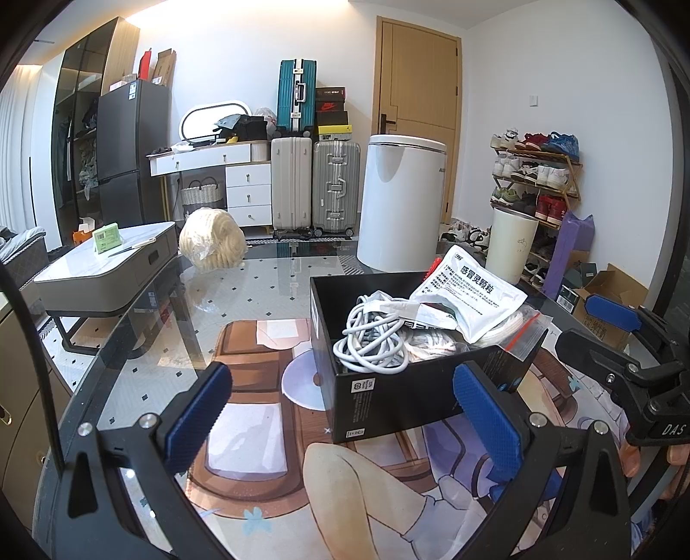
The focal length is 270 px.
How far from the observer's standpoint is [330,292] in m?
0.23

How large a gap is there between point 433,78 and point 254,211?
2106mm

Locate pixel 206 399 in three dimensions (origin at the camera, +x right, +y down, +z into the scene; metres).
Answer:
(-0.046, 0.037, 0.074)

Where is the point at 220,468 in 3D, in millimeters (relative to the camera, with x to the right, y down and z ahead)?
(-82, 121, 131)

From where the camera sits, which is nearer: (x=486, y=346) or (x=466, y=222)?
(x=486, y=346)

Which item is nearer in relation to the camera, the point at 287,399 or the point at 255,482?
the point at 255,482

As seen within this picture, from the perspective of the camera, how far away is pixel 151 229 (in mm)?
938

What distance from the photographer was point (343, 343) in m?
0.15

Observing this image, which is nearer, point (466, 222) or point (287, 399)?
point (287, 399)

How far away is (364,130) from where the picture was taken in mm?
2070

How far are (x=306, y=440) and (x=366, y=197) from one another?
1.215 feet

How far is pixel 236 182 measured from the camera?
1712 mm

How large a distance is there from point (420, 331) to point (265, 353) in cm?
14.6

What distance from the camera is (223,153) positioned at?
1.57m

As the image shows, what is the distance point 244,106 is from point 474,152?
2.09m

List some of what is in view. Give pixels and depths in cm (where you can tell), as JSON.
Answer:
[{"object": "red seal", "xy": [520, 331], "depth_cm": 15.5}, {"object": "coiled white cable", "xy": [370, 340]}, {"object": "black cardboard box", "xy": [388, 400], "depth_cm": 14.7}, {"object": "white medicine packet", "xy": [469, 293], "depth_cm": 20.4}, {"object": "low grey table", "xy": [112, 267]}, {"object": "cream tumbler", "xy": [510, 245], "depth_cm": 36.0}]

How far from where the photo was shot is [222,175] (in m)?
1.77

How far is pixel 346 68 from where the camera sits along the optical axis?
1734 millimetres
